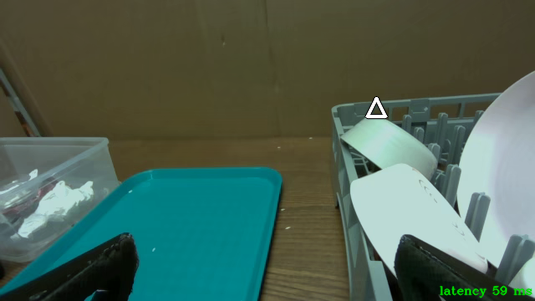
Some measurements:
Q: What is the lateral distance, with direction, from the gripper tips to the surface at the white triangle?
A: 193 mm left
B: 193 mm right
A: B
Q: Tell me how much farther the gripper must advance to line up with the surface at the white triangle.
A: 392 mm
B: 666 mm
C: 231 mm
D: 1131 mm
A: A
